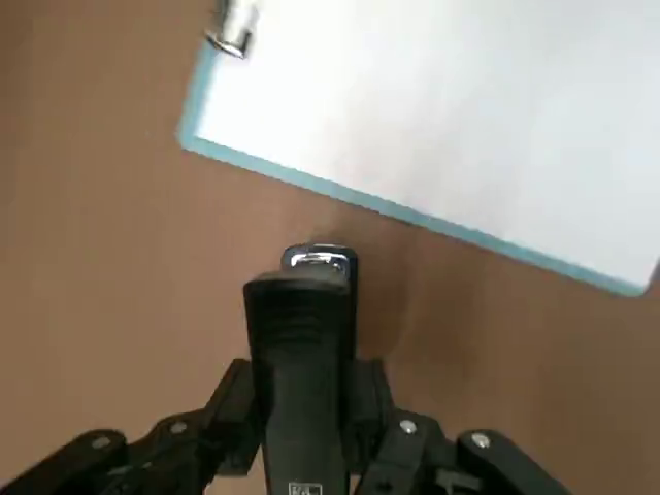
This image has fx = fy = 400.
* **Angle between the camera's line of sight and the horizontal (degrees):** 84 degrees
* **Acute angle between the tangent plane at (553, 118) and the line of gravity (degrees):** 90 degrees
